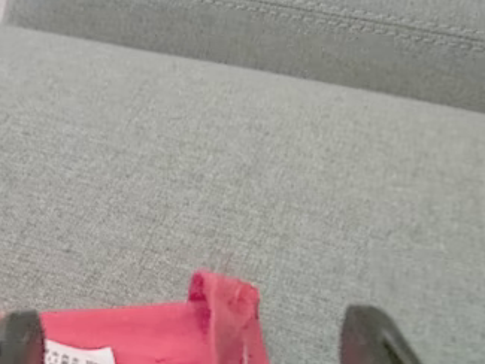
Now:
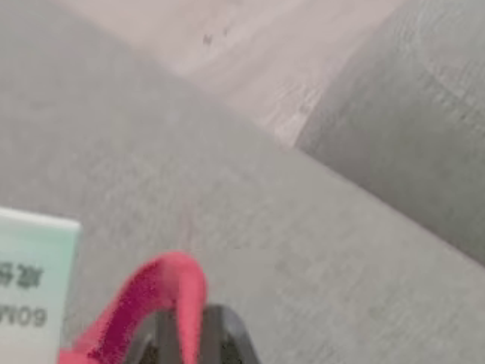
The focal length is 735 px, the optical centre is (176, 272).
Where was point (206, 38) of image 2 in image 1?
out of view
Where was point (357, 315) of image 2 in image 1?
[8, 57]
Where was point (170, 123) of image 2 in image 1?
out of view
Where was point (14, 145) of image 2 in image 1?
out of view
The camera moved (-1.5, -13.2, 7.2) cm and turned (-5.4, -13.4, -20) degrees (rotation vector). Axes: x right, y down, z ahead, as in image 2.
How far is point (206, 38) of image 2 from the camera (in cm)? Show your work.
In image 1: out of view, so can't triangulate
Depth: about 88.0 cm
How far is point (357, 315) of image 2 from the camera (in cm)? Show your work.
In image 1: (8, 57)
Lens distortion: small
With the camera's turn undone = (8, 57) rotated by (5.4, 13.4, 20) degrees = (274, -32)
Disparity in y = -32 - 315 = -347 px
Pixels from centre = -32 - 272 = -304 px
Depth = (focal length * move down - pixels from centre * move ahead) / disparity = (735 * (-13.2) - (-304) * 7.2) / (-347) = (-9702 - (-2188.8)) / (-347) = -7513.2 / (-347) = 21.7 cm
